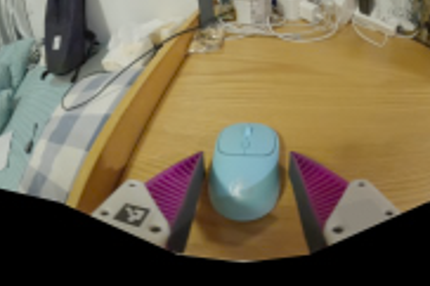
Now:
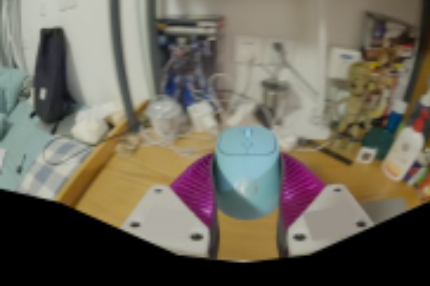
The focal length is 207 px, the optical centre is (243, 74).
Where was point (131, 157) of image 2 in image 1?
[217, 53]
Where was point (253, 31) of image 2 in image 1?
out of view
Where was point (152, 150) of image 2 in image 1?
[243, 41]
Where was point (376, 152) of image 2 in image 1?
out of view
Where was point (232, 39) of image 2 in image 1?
out of view
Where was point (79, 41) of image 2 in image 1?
out of view
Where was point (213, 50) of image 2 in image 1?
out of view
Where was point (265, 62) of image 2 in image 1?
out of view
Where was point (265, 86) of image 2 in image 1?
out of view
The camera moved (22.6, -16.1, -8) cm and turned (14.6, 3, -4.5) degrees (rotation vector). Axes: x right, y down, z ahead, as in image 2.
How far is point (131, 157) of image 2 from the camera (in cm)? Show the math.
In image 1: (217, 53)
Lens distortion: too large to triangulate
Depth by eye ~ 45.1 cm
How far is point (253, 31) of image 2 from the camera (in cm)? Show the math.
In image 1: out of view, so can't triangulate
Depth by eye ~ 60.0 cm
